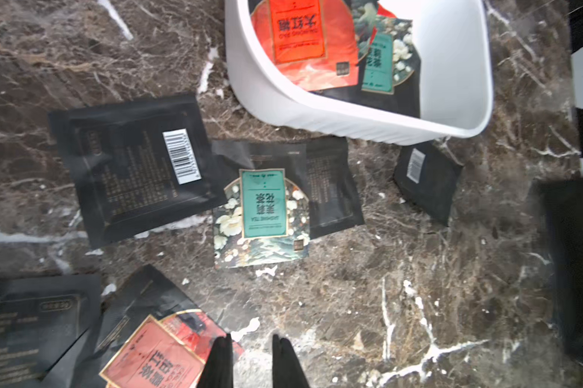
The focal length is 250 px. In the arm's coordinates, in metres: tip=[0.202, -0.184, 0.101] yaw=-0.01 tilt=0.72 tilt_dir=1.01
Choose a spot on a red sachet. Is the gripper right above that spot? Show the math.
Red sachet: at (156, 373)
Going straight down, the gripper lands at: (207, 300)
Error right in the image ~ -0.032 m
Error up in the image ~ -0.037 m
Image right, in the arm's axes = (cos(yaw), sin(yaw)) = (cos(-0.01), sin(-0.01)) = (1.000, -0.010)
Image up, in the arm's axes = (-sin(yaw), cos(yaw)) = (0.010, 1.000)
Move = error right * image right + error up * image up = -0.032 * (1.000, -0.010) + (-0.037) * (0.010, 1.000) = (-0.032, -0.037) m
New position = tip + move = (0.202, -0.184) + (-0.032, -0.037) = (0.170, -0.221) m
Length of the move = sqrt((-0.032)**2 + (-0.037)**2) = 0.049 m
Lined up (within 0.02 m)? 0.049 >= 0.02, so no
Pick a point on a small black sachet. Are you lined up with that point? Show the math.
Small black sachet: at (422, 179)
Going straight down, the gripper lands at: (207, 300)
Error right in the image ~ 0.231 m
Error up in the image ~ 0.099 m
Image right, in the arm's axes = (cos(yaw), sin(yaw)) = (cos(-0.01), sin(-0.01)) = (1.000, -0.010)
Image up, in the arm's axes = (-sin(yaw), cos(yaw)) = (0.010, 1.000)
Move = error right * image right + error up * image up = 0.231 * (1.000, -0.010) + 0.099 * (0.010, 1.000) = (0.232, 0.097) m
New position = tip + move = (0.202, -0.184) + (0.232, 0.097) = (0.434, -0.087) m
Length of the move = sqrt(0.232**2 + 0.097**2) = 0.251 m
Lined up (within 0.02 m)? 0.251 >= 0.02, so no
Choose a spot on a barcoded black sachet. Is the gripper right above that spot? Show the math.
Barcoded black sachet: at (136, 168)
Going straight down, the gripper lands at: (207, 300)
Error right in the image ~ -0.049 m
Error up in the image ~ 0.082 m
Image right, in the arm's axes = (cos(yaw), sin(yaw)) = (cos(-0.01), sin(-0.01)) = (1.000, -0.010)
Image up, in the arm's axes = (-sin(yaw), cos(yaw)) = (0.010, 1.000)
Move = error right * image right + error up * image up = -0.049 * (1.000, -0.010) + 0.082 * (0.010, 1.000) = (-0.048, 0.082) m
New position = tip + move = (0.202, -0.184) + (-0.048, 0.082) = (0.154, -0.102) m
Length of the move = sqrt((-0.048)**2 + 0.082**2) = 0.095 m
Lined up (within 0.02 m)? 0.095 >= 0.02, so no
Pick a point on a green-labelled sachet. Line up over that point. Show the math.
Green-labelled sachet: at (262, 206)
Going straight down, the gripper lands at: (207, 300)
Error right in the image ~ 0.038 m
Error up in the image ~ 0.062 m
Image right, in the arm's axes = (cos(yaw), sin(yaw)) = (cos(-0.01), sin(-0.01)) = (1.000, -0.010)
Image up, in the arm's axes = (-sin(yaw), cos(yaw)) = (0.010, 1.000)
Move = error right * image right + error up * image up = 0.038 * (1.000, -0.010) + 0.062 * (0.010, 1.000) = (0.039, 0.062) m
New position = tip + move = (0.202, -0.184) + (0.039, 0.062) = (0.241, -0.122) m
Length of the move = sqrt(0.039**2 + 0.062**2) = 0.073 m
Lined up already (within 0.02 m)? 0.073 >= 0.02, so no
